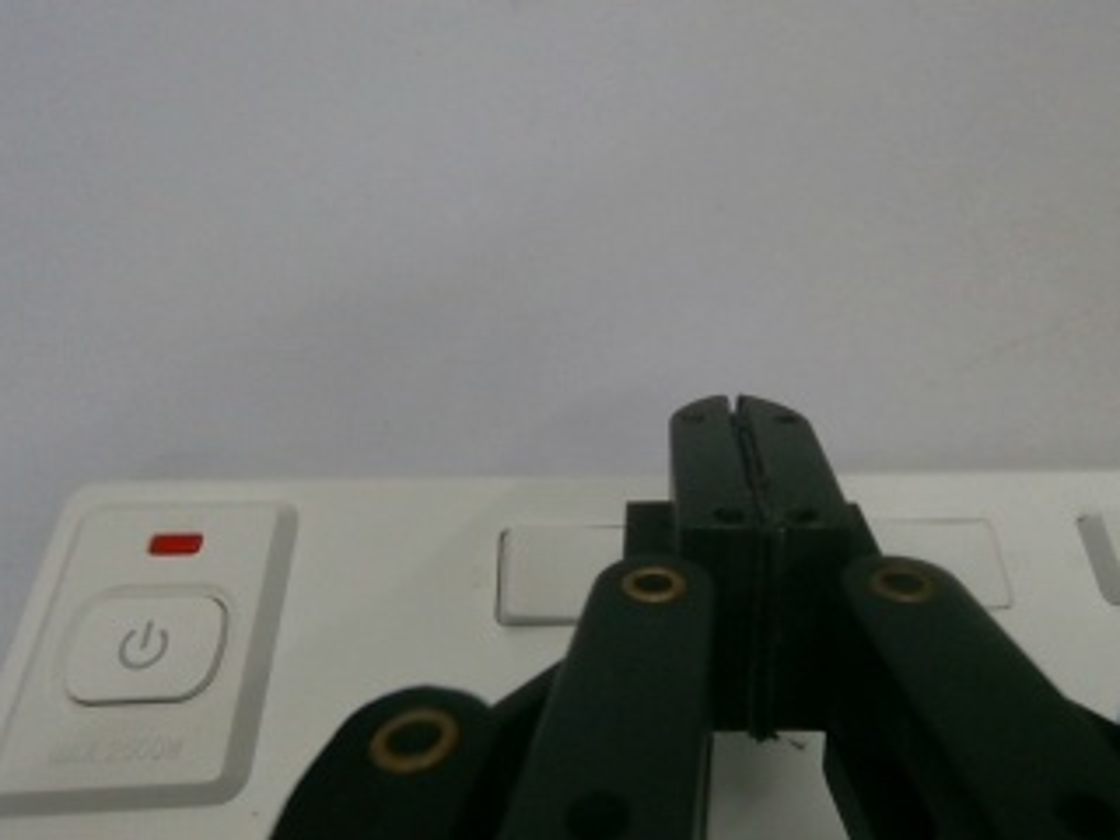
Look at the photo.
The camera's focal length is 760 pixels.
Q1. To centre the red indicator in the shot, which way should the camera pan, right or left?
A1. left

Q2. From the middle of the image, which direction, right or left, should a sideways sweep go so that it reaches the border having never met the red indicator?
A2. right

